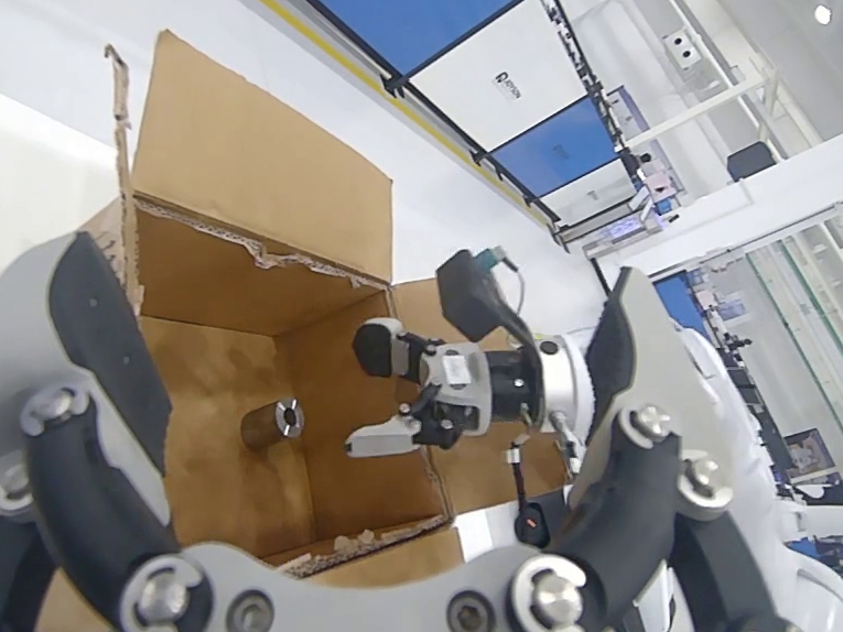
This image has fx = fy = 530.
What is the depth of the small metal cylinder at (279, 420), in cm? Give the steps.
Actual size ≈ 6.2 cm
Edge pixels: (242, 435), (301, 412)
Apparent size = sqrt((301 - 242)^2 + (435 - 412)^2) = 63 px
Depth = focal length * actual size / apparent size = 530 * 6.2 / 63 = 52.2 cm
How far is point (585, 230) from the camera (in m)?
5.053
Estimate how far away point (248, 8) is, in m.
2.332
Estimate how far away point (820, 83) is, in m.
4.815
